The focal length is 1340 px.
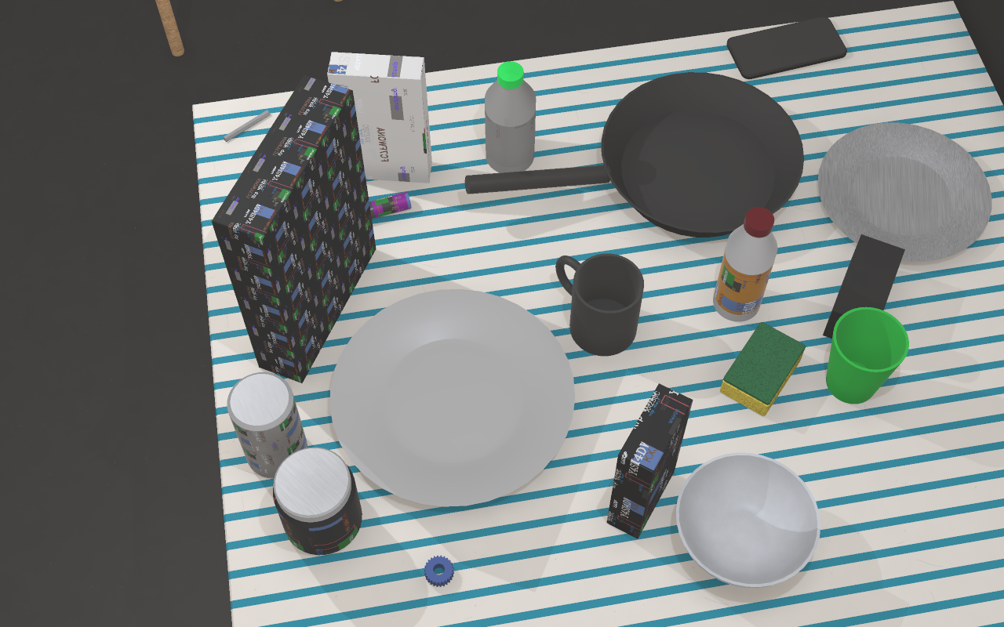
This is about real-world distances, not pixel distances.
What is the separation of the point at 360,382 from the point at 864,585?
57.0 centimetres

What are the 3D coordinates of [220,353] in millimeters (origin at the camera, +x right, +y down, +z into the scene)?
(-315, 45, 1500)

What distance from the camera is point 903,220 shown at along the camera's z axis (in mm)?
1587

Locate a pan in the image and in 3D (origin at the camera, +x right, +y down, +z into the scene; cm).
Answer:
(685, 155), at (22.4, -19.3, 163.8)

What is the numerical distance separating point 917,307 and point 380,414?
62.1 cm

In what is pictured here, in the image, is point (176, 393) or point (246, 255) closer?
point (246, 255)

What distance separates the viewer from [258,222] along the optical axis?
1246 mm

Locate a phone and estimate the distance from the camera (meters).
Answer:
(786, 48), 1.721 meters

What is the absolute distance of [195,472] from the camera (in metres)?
2.435

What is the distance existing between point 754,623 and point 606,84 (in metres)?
0.711

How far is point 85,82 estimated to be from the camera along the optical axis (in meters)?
2.912

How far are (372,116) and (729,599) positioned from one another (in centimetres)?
65.7

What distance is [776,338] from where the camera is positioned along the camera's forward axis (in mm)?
1470

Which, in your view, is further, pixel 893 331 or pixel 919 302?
pixel 919 302

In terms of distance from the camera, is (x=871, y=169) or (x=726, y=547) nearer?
(x=726, y=547)

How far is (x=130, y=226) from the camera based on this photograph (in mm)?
2716

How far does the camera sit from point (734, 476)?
54.95 inches

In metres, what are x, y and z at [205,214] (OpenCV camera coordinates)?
(-0.353, -0.118, 1.599)

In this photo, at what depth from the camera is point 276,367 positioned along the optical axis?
4.830 ft
